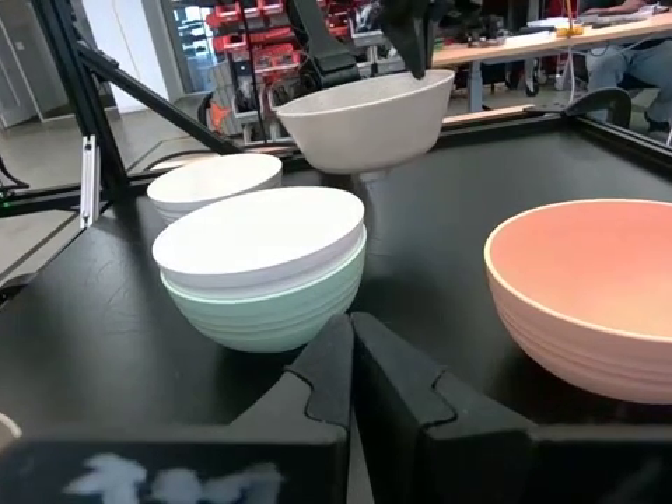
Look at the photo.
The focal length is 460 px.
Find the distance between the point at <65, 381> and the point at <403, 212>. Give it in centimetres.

About 36.7 cm.

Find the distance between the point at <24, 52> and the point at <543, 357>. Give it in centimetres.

About 574.8 cm.

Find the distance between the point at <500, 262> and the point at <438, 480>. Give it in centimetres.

About 25.1 cm.

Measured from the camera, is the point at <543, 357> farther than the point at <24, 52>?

No.

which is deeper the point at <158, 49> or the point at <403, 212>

The point at <158, 49>.

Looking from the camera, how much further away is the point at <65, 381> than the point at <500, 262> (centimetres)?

About 4.4 cm.

